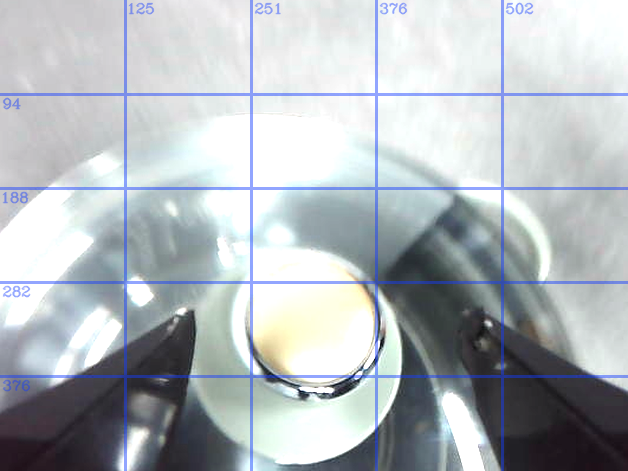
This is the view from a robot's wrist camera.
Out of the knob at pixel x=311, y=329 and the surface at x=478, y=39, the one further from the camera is the surface at x=478, y=39.
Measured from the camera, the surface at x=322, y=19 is 51.2 centimeters away.
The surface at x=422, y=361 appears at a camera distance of 32.0 centimeters.
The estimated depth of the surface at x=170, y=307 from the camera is 26.9 centimeters.
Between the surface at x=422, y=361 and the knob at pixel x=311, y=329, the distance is 18.0 centimeters.
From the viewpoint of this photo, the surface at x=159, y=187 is 23.9 centimeters away.
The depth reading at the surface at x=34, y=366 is 22.0 centimeters.
